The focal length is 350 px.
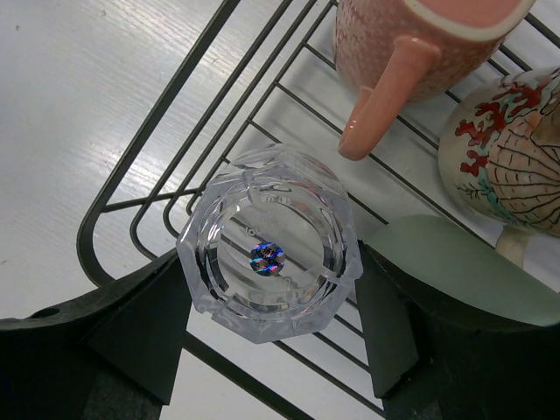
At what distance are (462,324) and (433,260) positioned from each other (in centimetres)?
11.3

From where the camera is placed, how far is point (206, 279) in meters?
0.12

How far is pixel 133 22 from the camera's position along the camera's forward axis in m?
0.24

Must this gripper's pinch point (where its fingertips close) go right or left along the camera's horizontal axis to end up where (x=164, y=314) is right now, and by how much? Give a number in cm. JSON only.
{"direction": "left", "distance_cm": 3.4}

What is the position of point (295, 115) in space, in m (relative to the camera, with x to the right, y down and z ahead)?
(0.006, -0.067, 0.247)

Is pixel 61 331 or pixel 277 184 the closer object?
pixel 61 331

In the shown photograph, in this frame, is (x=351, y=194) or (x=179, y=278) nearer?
(x=179, y=278)

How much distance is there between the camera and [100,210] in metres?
0.15

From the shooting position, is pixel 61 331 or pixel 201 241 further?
pixel 201 241

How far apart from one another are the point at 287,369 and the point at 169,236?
0.15 metres

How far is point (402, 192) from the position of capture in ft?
0.83

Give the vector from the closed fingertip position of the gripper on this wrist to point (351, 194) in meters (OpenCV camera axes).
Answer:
(0.053, -0.029, 0.106)

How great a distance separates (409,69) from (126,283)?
0.415ft

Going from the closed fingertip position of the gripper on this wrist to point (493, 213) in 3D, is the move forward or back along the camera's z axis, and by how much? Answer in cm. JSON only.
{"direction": "forward", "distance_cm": 3.5}

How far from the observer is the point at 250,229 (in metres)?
0.12

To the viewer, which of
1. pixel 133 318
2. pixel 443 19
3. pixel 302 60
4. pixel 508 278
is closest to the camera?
pixel 133 318

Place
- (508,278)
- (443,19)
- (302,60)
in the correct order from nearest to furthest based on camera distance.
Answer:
(443,19)
(508,278)
(302,60)

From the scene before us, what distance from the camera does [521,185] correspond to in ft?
0.48

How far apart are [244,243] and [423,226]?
0.458 feet

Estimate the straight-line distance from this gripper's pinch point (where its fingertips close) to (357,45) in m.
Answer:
0.10

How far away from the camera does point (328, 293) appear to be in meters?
0.12

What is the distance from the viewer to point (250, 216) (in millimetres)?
122

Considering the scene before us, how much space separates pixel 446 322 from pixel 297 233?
0.06 m

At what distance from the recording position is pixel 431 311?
77mm

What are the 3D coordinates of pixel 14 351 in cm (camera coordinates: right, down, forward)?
(-4.1, 2.2, 5.1)

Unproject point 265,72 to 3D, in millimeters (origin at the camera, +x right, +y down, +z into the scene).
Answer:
(-15, -96, 242)

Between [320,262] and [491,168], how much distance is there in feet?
0.34
